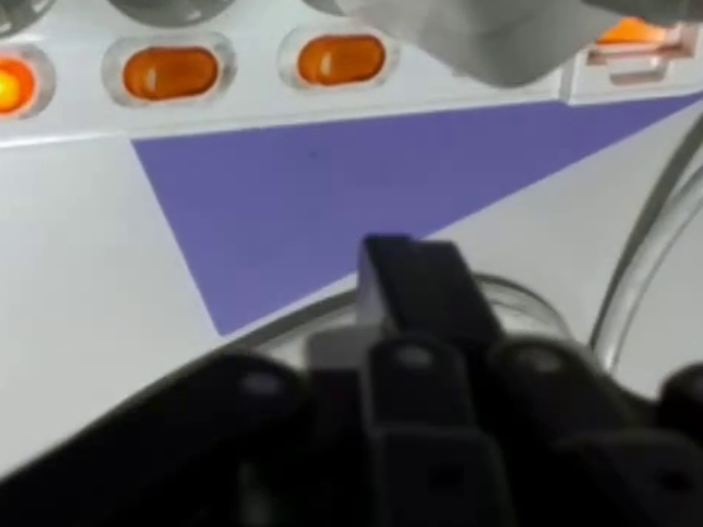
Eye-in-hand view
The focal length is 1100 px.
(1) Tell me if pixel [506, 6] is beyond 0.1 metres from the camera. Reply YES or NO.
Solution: YES
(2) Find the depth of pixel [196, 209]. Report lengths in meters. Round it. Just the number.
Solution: 0.31
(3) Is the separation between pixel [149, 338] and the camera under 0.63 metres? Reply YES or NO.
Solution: YES
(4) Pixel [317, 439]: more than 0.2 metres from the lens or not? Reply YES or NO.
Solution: NO
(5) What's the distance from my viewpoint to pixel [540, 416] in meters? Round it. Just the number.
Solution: 0.12
